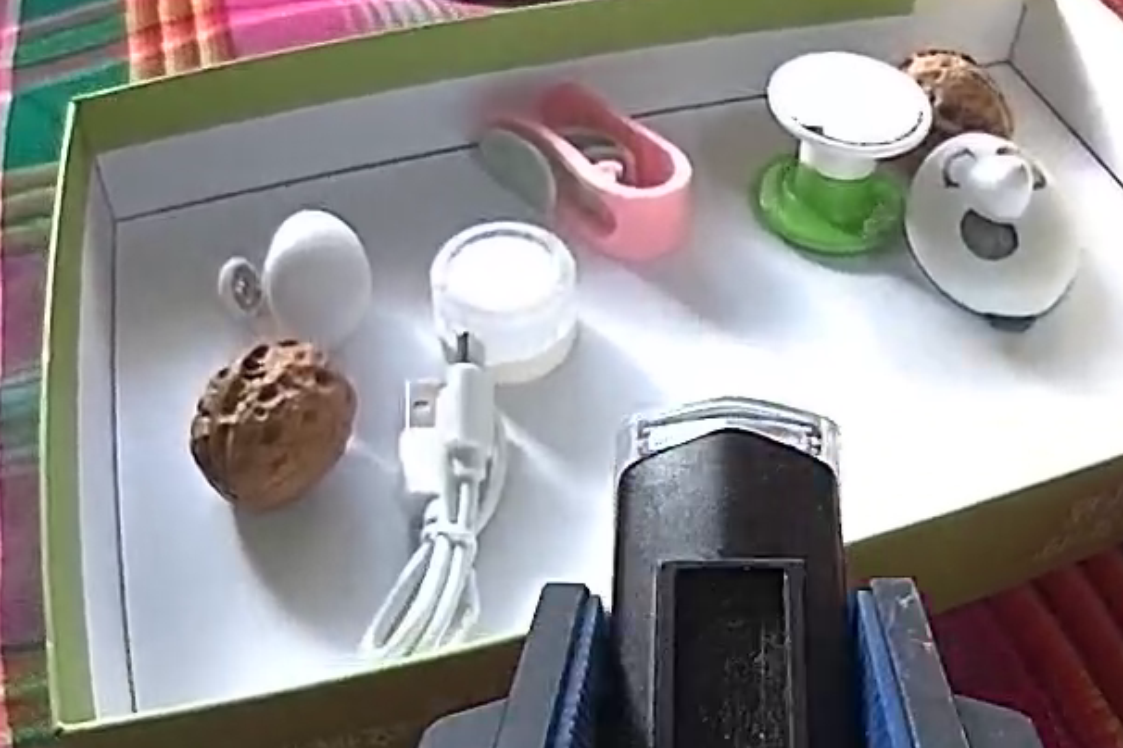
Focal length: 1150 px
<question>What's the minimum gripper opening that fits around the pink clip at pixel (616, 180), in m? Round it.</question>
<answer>0.03m</answer>
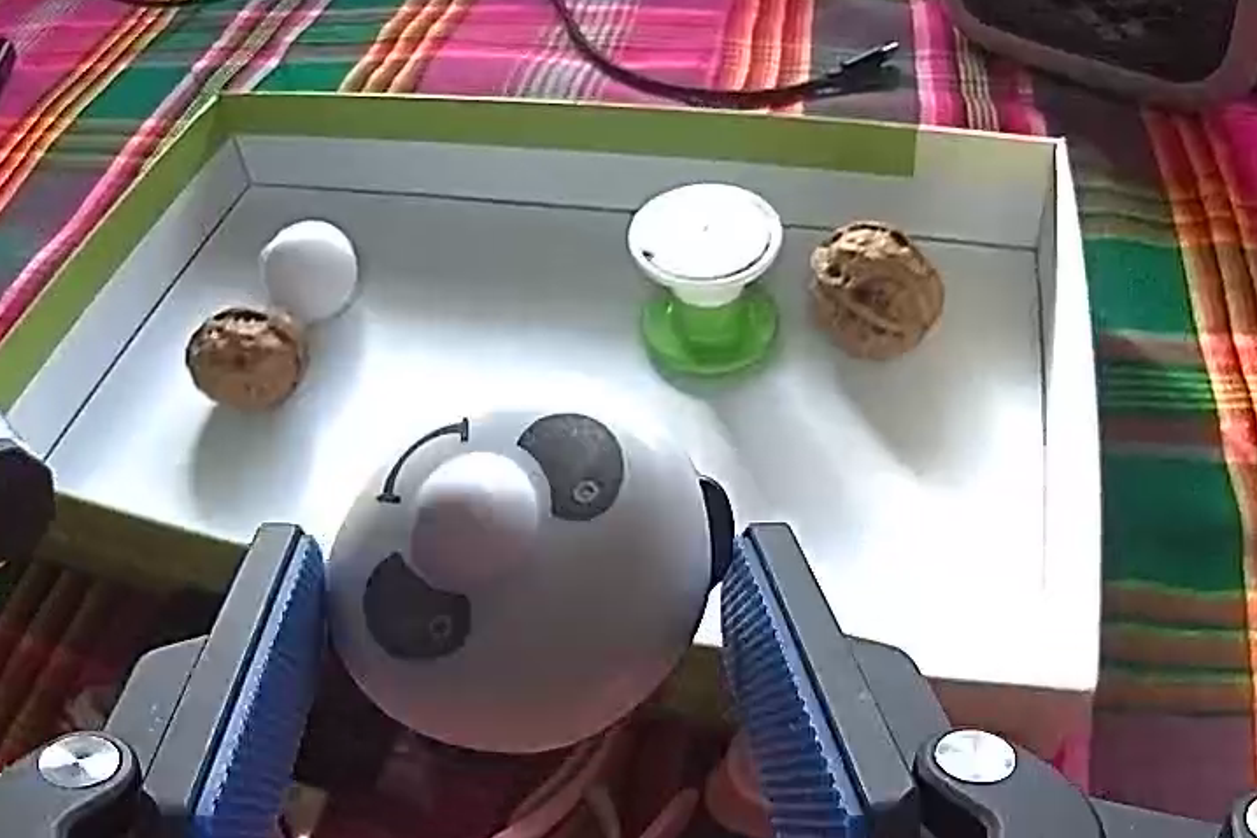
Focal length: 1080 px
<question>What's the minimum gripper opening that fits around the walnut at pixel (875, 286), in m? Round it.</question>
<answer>0.03m</answer>
